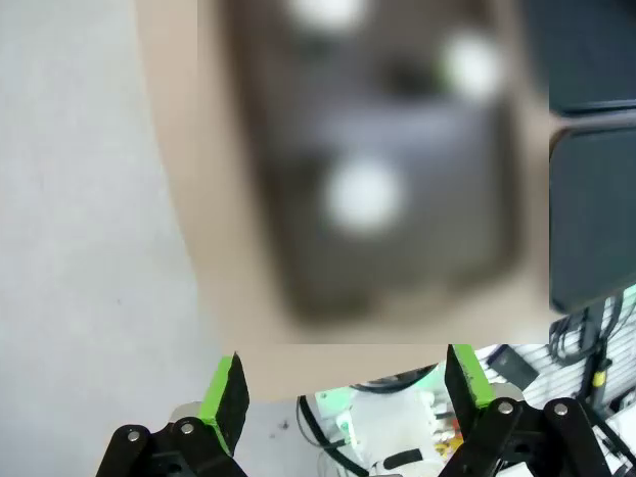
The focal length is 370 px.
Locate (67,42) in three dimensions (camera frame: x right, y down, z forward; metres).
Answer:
(-0.290, -0.231, 0.318)

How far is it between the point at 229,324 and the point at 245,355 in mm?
48

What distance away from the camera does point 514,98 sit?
14.24 inches

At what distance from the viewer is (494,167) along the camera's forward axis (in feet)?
1.248

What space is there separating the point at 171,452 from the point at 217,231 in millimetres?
307

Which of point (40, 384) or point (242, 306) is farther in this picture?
point (40, 384)

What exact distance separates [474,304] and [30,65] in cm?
63.3

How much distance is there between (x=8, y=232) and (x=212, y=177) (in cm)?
35.9

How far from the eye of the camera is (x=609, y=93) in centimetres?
36.3

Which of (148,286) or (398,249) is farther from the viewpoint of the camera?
(148,286)

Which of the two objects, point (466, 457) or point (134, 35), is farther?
point (134, 35)

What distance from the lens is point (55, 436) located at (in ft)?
1.876

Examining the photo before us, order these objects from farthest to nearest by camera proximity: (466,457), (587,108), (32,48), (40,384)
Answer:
1. (40,384)
2. (587,108)
3. (32,48)
4. (466,457)

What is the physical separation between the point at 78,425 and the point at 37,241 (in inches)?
15.57

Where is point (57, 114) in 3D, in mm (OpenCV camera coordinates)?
(-308, -149, 347)

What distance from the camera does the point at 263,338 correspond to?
0.422 m

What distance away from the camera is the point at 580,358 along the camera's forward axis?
66.9 cm

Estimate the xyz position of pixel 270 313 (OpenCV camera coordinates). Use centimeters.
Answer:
(-5.4, 8.4, 41.1)

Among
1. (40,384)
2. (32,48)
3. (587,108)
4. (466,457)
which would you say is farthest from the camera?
(40,384)

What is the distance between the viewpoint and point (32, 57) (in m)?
0.317

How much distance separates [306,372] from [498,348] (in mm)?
412

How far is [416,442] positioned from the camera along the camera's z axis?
51.1 centimetres

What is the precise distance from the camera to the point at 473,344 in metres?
0.449
